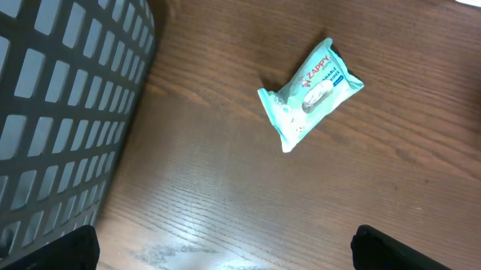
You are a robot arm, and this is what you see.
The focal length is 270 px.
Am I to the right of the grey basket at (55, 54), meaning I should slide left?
yes

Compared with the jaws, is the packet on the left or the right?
right

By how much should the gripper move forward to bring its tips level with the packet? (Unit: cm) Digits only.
22.8

